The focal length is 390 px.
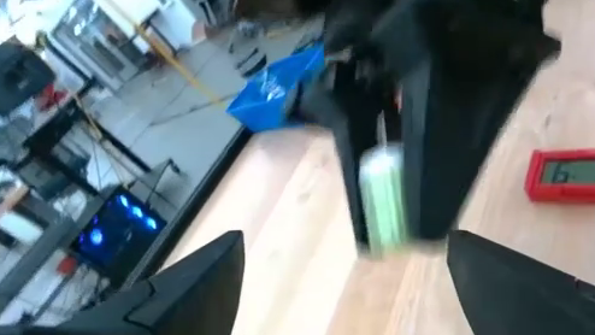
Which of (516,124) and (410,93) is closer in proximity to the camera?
(410,93)

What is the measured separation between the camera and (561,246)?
223 mm

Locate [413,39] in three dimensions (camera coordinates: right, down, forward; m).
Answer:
(0.037, -0.041, 0.123)

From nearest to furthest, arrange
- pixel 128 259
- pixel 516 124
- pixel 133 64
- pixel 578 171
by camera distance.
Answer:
pixel 578 171 → pixel 516 124 → pixel 128 259 → pixel 133 64

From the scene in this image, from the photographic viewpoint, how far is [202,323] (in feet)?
0.25

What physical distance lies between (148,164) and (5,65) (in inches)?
54.90

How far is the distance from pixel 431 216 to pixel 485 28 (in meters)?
0.06

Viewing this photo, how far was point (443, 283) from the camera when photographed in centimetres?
25.3

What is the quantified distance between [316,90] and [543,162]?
0.573 feet

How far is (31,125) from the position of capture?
2.69 meters

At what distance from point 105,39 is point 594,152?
16.297ft

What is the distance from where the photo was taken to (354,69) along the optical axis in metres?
0.18

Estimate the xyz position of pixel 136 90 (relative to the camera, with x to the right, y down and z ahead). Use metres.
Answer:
(-1.859, -0.884, 4.572)

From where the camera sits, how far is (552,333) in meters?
0.07

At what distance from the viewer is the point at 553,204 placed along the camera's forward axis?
0.24 metres

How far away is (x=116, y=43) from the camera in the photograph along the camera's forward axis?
14.664 feet

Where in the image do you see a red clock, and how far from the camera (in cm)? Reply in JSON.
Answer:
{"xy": [588, 175], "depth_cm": 23.1}

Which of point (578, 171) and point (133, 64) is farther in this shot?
point (133, 64)
